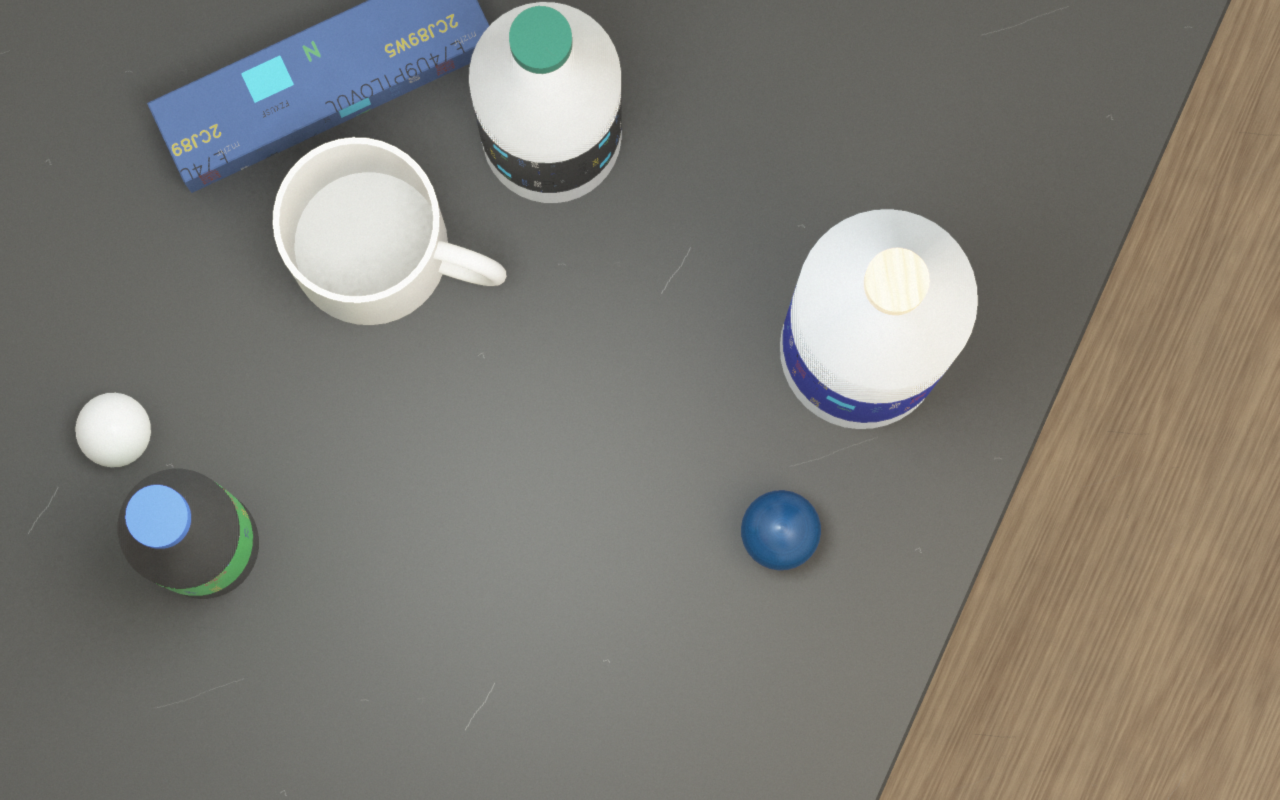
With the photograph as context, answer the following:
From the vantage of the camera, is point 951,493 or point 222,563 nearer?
point 222,563

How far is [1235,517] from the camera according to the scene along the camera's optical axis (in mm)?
3226

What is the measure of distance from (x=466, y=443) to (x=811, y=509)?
0.191m

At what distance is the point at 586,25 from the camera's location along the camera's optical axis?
7.013ft

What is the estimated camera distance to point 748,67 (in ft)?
7.676

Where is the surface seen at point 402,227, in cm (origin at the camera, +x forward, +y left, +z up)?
(232.7, 12.8, 9.3)

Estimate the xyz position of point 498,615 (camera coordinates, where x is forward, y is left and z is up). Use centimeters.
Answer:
(231.2, 7.6, -11.6)

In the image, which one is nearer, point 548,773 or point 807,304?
point 807,304

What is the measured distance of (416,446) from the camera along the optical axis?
2320mm

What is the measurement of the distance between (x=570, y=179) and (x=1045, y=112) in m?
0.273

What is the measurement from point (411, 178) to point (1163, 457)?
108.3cm

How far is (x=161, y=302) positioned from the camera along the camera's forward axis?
2.327 m

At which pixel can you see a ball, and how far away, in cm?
(113,430), 228.1 cm

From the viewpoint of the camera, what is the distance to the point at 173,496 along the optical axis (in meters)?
2.086

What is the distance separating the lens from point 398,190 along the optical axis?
2.329 m

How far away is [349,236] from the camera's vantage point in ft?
7.633

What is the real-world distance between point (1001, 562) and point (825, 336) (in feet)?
3.831
